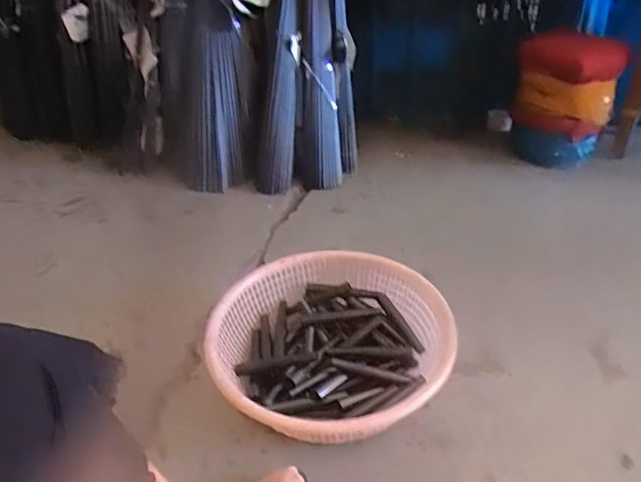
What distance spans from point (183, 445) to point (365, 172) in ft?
3.044

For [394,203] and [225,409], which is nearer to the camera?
[225,409]

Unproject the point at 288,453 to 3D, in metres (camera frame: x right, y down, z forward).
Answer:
(-0.051, 0.331, 0.827)

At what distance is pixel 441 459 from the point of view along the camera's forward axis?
80.8 cm

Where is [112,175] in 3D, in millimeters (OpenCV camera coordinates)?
(-611, -194, 1561)

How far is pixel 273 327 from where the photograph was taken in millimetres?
1007

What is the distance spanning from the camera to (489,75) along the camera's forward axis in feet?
5.973

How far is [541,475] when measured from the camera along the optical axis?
0.786m

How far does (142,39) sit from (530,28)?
3.803 feet

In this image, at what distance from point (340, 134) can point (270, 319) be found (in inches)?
27.96

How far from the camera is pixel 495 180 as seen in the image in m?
1.483

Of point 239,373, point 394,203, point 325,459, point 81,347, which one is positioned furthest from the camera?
point 394,203

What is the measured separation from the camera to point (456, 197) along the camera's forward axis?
140.5cm

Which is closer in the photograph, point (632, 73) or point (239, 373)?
point (239, 373)

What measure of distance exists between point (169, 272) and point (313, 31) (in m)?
0.773

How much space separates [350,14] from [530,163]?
0.690 meters

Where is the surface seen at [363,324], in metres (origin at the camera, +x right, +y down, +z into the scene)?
(0.078, 0.149, 0.954)

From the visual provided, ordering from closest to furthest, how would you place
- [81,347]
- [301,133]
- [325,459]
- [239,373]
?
[81,347] → [325,459] → [239,373] → [301,133]

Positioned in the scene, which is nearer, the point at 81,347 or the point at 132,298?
the point at 81,347

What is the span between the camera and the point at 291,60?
4.825 feet

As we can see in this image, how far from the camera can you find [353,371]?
0.899 metres

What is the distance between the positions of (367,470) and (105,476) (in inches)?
17.24

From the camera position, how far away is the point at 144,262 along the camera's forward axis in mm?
1432
